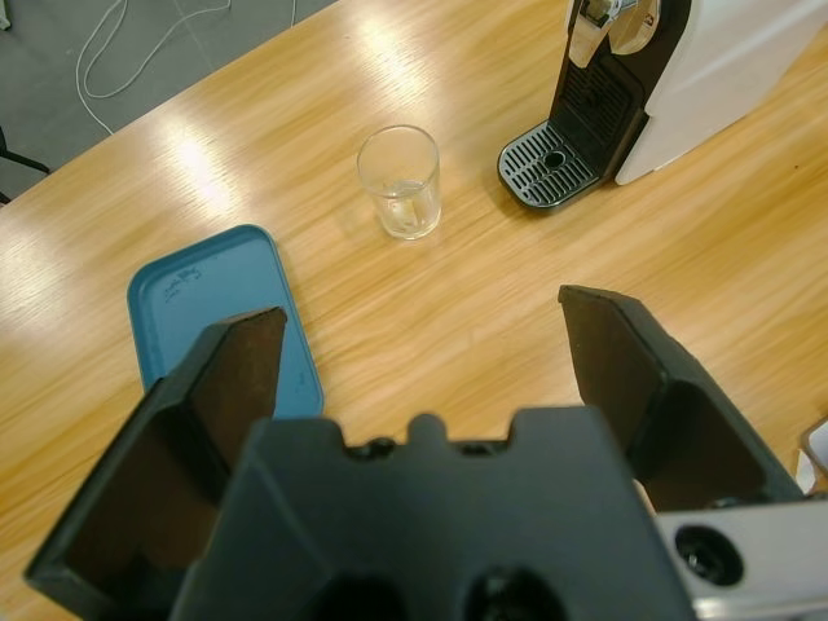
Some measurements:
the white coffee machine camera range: 25.3 cm
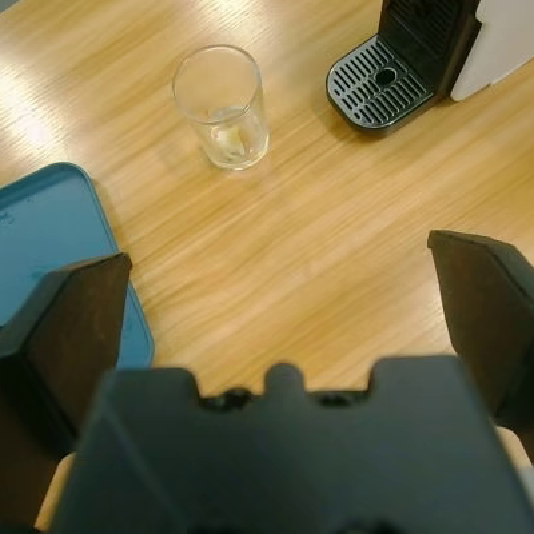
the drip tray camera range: 36.6 cm
